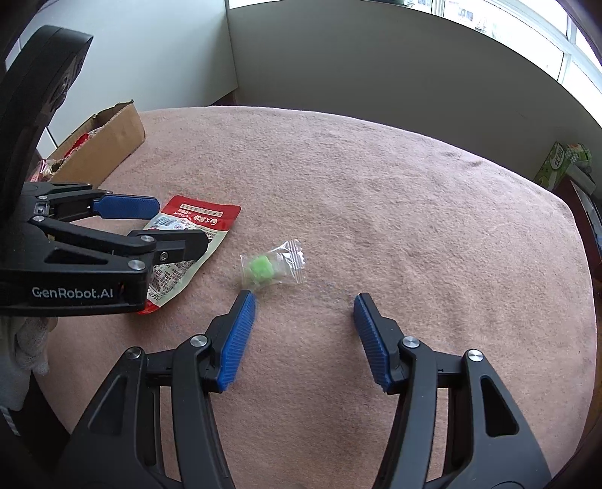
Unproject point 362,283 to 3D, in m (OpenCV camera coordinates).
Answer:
(0.036, 0.027, 0.131)

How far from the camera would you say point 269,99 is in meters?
0.70

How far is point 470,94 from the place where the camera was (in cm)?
42.2

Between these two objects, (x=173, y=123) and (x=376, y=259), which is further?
(x=173, y=123)

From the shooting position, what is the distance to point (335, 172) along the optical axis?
18.7cm

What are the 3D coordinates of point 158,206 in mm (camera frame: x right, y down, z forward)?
(-118, -26, 164)

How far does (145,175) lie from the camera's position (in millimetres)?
205

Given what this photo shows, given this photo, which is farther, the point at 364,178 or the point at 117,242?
the point at 364,178

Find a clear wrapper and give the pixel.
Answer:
[268, 266]

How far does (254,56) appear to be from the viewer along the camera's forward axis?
0.58 metres

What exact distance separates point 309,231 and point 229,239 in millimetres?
55

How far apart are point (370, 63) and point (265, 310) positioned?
0.67m

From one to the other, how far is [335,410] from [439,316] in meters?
0.08

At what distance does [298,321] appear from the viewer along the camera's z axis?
0.393 ft

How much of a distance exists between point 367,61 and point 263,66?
336mm

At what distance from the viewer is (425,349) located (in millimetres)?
68

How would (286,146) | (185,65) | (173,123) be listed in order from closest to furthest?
(286,146) < (173,123) < (185,65)

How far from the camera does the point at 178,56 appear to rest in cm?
41.1
